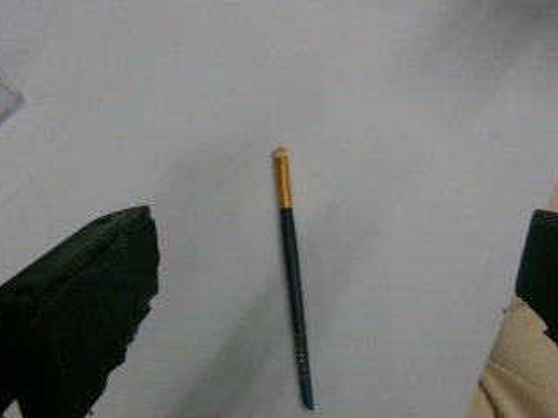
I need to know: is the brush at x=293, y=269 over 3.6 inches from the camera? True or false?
True.

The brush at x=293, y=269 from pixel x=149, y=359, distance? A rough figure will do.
The estimated distance from pixel x=149, y=359 to the brush at x=293, y=269 is 3 inches.

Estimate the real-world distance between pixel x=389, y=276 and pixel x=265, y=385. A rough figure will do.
Pixel x=389, y=276 and pixel x=265, y=385 sit about 4 inches from each other.

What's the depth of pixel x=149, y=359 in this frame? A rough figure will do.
In this image, the depth of pixel x=149, y=359 is roughly 8 inches.

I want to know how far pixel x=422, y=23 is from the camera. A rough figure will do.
Relative to the camera, pixel x=422, y=23 sits at a depth of 12 inches.

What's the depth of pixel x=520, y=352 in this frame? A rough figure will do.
The depth of pixel x=520, y=352 is 9 inches.

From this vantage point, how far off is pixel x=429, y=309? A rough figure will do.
In camera coordinates, pixel x=429, y=309 has a depth of 9 inches.

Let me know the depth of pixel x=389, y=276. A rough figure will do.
Pixel x=389, y=276 appears at a camera distance of 9 inches.

